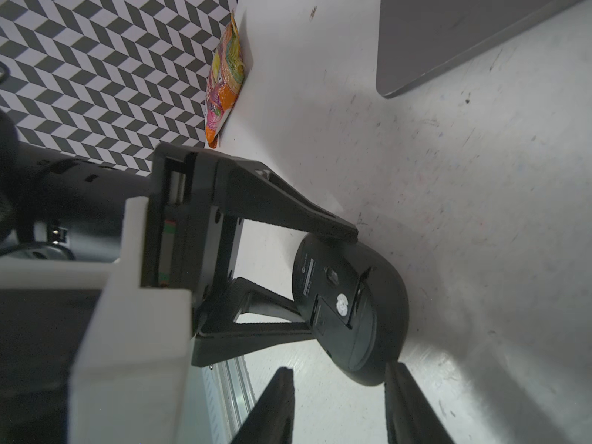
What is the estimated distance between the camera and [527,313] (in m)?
0.08

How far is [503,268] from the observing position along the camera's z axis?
0.09 metres

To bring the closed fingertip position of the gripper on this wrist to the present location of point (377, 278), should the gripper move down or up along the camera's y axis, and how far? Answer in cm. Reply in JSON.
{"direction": "up", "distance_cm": 2.8}

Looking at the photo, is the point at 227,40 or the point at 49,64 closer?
the point at 227,40

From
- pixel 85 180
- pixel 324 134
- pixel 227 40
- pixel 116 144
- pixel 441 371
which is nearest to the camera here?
pixel 441 371

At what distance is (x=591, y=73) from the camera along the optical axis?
0.08m

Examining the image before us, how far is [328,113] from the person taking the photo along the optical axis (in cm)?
18.6

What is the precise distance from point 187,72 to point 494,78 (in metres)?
0.55

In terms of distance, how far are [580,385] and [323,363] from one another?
0.385 ft

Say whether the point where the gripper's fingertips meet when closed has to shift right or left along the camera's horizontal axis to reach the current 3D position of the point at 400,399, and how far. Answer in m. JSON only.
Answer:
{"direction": "right", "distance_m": 0.020}

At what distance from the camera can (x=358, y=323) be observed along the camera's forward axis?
4.65 inches

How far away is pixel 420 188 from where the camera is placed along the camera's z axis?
11.9cm

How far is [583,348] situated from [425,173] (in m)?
0.08

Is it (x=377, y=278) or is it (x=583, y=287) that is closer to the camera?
(x=583, y=287)

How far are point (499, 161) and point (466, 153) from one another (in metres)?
0.01

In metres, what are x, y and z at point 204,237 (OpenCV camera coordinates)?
(-0.038, 0.006, 0.107)

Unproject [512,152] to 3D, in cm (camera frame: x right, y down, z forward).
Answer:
(8.3, -2.5, 9.1)

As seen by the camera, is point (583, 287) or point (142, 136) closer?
point (583, 287)

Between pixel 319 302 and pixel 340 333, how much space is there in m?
0.02

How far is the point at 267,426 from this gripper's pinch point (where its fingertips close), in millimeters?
37

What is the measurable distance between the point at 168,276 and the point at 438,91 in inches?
5.82

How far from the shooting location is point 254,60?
334mm

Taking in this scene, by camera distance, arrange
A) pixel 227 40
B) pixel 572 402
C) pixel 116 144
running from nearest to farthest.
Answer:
pixel 572 402
pixel 227 40
pixel 116 144

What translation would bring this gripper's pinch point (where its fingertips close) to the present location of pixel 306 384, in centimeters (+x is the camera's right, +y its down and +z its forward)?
(-0.3, 5.1, 7.5)

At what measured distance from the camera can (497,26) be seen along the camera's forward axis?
3.81 inches

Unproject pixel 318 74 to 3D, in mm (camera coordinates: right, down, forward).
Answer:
(19, -112, 204)

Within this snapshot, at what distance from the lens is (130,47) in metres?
0.46
